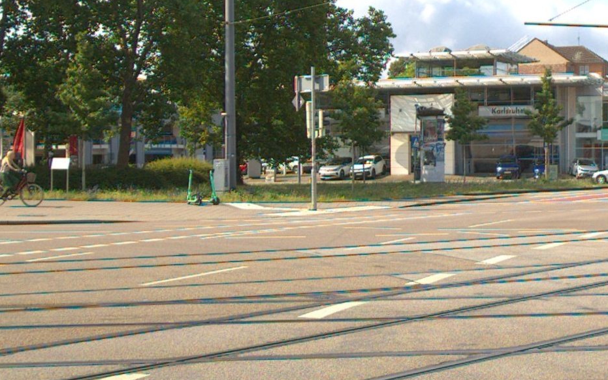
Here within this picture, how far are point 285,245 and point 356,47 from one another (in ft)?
137

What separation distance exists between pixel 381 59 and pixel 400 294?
50.4 meters

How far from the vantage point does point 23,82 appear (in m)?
60.4

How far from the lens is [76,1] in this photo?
4923 cm

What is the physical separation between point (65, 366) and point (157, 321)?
7.28 ft

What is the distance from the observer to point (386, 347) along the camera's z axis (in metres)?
8.83

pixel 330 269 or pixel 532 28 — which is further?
pixel 532 28

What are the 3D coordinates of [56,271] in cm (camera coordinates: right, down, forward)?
(-365, 115, 1627)

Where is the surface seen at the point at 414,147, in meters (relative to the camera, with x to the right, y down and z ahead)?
(7.35, -2.68, 69.99)

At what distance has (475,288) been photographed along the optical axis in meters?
12.6

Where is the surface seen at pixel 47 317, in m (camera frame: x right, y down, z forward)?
(-2.59, 1.24, 11.20)

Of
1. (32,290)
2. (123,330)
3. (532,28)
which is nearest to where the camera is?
(123,330)

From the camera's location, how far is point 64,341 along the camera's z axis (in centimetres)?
964

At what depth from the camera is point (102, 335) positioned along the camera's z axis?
9781mm

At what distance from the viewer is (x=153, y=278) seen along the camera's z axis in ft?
48.4

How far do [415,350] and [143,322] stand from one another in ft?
10.5

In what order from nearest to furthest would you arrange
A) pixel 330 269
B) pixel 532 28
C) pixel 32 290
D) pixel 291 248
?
pixel 32 290 → pixel 330 269 → pixel 291 248 → pixel 532 28

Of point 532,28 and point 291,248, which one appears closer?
point 291,248

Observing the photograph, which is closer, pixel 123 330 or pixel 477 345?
pixel 477 345

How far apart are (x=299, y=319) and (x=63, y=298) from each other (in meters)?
3.54

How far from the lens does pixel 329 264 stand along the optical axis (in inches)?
635

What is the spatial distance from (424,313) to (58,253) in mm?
10045

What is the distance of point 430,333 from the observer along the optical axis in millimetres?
9275
